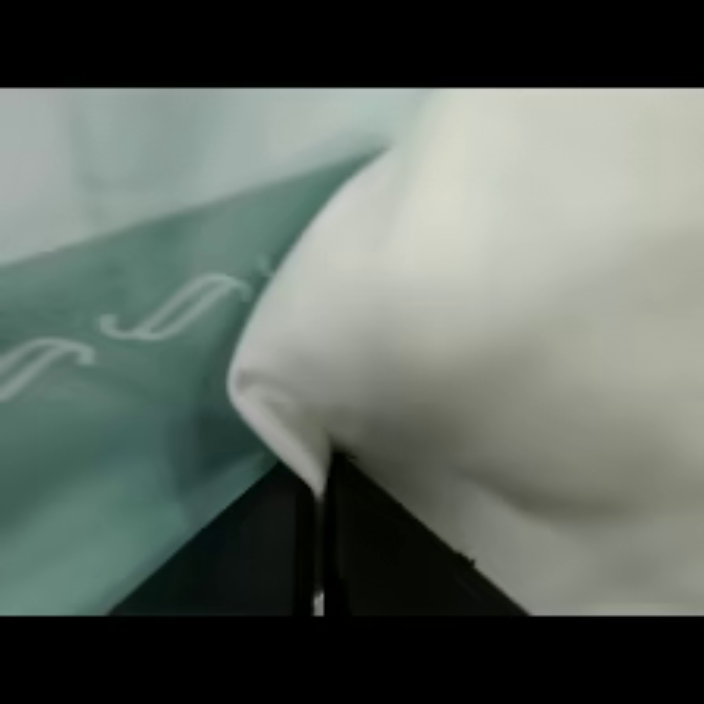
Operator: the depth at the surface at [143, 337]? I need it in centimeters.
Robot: 14
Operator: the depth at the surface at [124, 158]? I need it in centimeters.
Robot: 13
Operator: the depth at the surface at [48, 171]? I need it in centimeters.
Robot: 12
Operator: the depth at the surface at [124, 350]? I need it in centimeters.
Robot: 14
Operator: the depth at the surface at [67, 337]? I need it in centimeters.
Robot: 13
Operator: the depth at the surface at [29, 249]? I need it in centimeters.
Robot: 13
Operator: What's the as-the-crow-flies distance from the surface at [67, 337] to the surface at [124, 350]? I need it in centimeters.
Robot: 1
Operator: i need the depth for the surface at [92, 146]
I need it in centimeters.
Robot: 13
